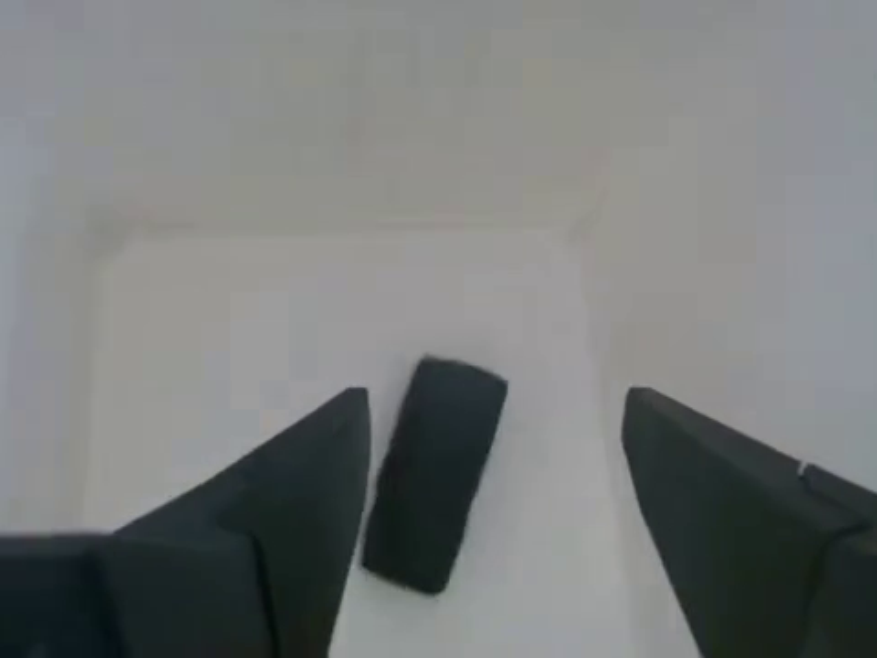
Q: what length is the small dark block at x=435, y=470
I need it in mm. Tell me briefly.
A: The maximum extent of the small dark block at x=435, y=470 is roughly 101 millimetres.
